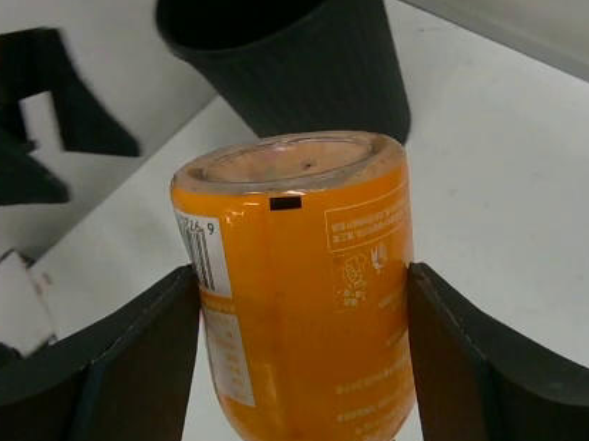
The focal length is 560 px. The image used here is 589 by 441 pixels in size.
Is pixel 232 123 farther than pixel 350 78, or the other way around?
pixel 232 123

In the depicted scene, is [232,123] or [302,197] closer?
[302,197]

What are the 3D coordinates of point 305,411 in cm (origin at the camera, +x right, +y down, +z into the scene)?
(0.3, 4.7, 13.8)

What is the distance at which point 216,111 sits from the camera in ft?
2.890

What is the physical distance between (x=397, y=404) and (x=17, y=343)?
30.99 inches

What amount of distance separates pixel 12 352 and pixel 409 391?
647mm

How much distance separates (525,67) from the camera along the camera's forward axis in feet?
2.280

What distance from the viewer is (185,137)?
87.8cm

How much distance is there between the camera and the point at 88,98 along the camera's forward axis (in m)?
0.442

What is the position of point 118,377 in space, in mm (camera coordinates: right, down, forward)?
(-28, 25, 92)

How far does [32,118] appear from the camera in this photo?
80.7 centimetres

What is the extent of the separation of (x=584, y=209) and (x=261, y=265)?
54.9 centimetres

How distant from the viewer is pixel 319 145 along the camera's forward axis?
0.173m

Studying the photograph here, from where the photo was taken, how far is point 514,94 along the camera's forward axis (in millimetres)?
681

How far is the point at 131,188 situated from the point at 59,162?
4.71 inches

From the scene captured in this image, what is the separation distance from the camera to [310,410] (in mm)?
138

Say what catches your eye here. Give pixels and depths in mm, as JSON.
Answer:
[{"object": "bottle", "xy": [300, 329], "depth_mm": 131}]
